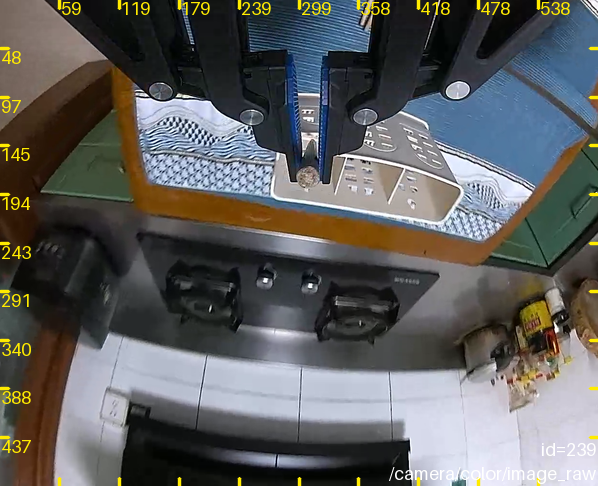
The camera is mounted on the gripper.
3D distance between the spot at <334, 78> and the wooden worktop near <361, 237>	51.9 cm
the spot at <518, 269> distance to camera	66.3 cm
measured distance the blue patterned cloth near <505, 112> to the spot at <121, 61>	45.3 cm
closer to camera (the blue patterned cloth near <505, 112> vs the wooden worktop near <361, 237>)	the blue patterned cloth
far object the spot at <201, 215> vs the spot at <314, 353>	the spot at <314, 353>
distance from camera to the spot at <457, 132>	36.0 cm
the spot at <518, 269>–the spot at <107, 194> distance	109.0 cm
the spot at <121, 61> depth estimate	5.4 cm
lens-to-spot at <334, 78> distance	6.6 cm
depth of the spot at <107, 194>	59.4 cm
